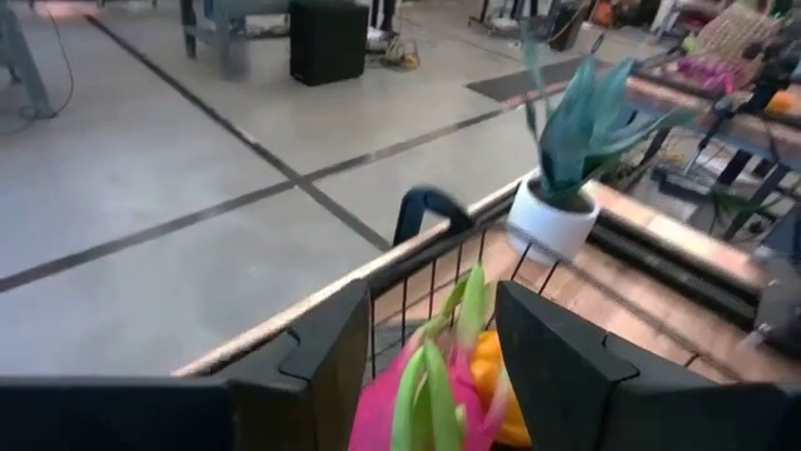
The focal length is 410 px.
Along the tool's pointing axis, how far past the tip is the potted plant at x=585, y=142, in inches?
Approximately 12.9 in.

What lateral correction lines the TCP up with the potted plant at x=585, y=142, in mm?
177 mm right.

